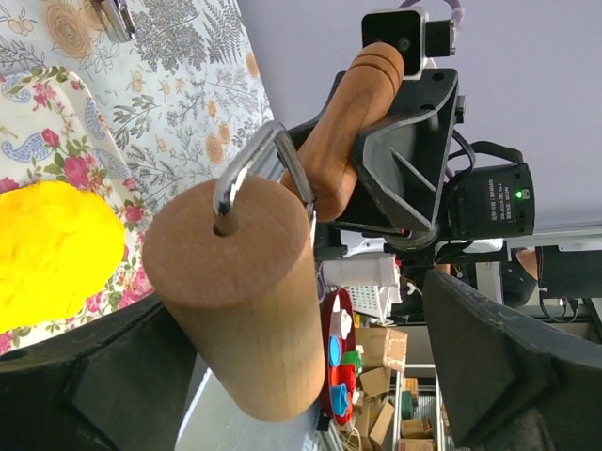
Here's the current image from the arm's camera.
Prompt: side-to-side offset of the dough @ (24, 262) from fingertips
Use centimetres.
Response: 19.7 centimetres left

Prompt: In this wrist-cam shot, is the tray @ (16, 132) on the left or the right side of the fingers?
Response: left

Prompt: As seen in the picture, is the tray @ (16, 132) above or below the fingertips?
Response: above

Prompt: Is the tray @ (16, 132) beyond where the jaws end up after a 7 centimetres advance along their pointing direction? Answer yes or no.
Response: yes

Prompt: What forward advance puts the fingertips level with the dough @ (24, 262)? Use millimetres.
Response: 72 millimetres

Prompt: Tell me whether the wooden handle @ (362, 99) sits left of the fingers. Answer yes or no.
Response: no

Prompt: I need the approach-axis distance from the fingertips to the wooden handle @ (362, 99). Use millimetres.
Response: 89 millimetres

